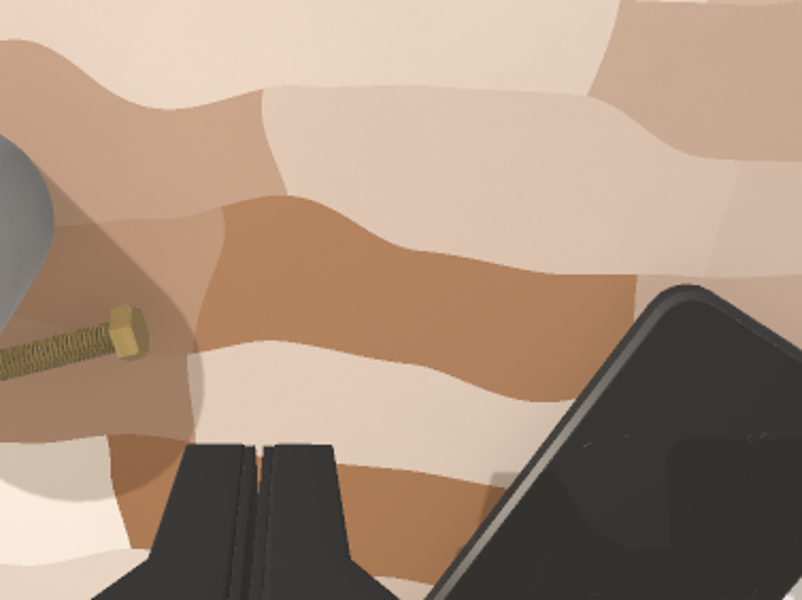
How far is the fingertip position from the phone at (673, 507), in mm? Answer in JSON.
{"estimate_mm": 166}
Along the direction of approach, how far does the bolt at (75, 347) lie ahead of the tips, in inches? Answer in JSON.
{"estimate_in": 4.1}
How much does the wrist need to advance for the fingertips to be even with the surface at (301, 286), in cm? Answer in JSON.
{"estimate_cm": 11.5}
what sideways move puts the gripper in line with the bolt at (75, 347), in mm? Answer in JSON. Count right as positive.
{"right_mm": -57}
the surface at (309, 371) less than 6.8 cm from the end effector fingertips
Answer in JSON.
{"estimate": false}
